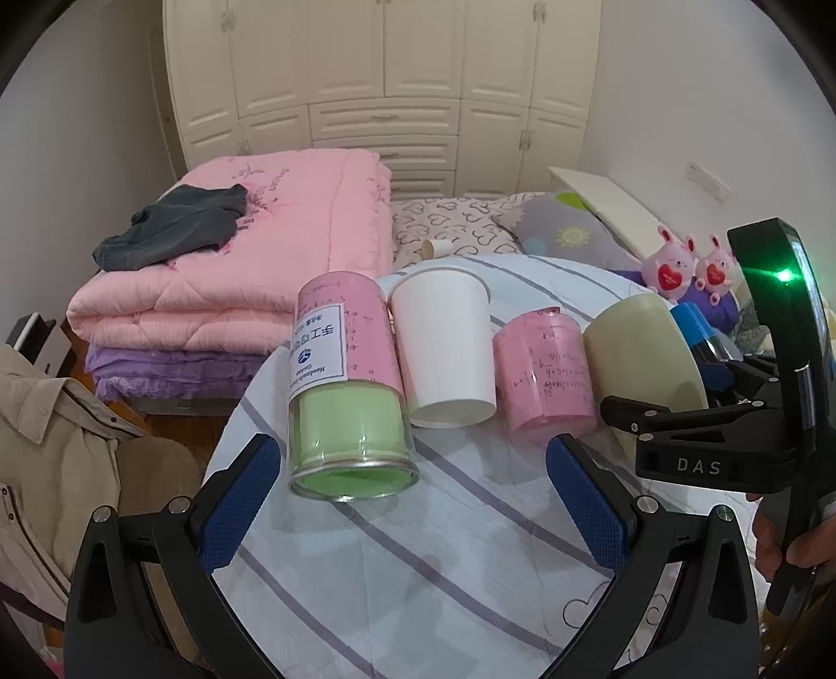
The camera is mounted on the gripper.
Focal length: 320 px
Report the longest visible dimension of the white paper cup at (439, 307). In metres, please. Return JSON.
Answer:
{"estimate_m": 0.100}
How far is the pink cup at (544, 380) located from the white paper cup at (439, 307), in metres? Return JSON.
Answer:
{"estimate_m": 0.074}
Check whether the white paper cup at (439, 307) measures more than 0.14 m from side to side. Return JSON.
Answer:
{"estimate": false}
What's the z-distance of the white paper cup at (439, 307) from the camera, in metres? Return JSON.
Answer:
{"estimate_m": 0.191}
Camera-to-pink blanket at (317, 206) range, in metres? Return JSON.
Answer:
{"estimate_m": 0.785}
